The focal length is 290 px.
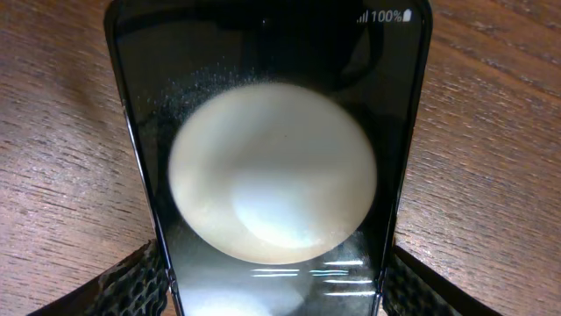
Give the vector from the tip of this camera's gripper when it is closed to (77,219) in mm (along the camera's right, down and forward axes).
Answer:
(-70, -13, 2)

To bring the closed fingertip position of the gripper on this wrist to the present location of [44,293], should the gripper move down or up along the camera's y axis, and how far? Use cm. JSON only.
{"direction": "down", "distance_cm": 2.0}

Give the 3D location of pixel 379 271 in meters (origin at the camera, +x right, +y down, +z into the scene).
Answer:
(0.033, 0.038, 0.095)

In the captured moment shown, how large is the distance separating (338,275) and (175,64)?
0.264 feet

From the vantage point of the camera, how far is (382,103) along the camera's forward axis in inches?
2.94

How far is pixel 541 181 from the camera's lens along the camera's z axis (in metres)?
0.089

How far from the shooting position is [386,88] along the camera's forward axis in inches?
2.88

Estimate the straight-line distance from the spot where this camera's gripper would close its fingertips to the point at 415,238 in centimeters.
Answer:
4.8

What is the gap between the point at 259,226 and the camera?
8.4 centimetres

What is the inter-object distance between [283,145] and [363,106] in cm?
2.3

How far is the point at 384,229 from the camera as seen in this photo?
90 millimetres

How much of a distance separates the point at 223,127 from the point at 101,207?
0.056 metres

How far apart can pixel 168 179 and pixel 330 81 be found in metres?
0.051

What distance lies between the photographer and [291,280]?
3.73 inches

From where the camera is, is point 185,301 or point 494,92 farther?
point 185,301

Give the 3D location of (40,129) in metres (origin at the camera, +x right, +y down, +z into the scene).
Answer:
(-0.072, -0.009, 0.085)

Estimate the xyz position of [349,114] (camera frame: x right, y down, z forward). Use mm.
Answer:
(18, -12, 75)

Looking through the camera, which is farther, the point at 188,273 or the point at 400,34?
the point at 188,273

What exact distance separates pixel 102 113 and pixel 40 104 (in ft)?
0.059

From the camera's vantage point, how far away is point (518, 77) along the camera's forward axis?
7.6 cm

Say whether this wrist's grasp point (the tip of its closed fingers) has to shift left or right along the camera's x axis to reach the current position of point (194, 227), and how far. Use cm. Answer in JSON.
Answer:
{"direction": "left", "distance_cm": 2.5}

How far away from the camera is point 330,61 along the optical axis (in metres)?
0.070

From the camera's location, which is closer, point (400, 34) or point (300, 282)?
point (400, 34)

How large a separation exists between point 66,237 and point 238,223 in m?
0.067

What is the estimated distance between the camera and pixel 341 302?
0.097 metres
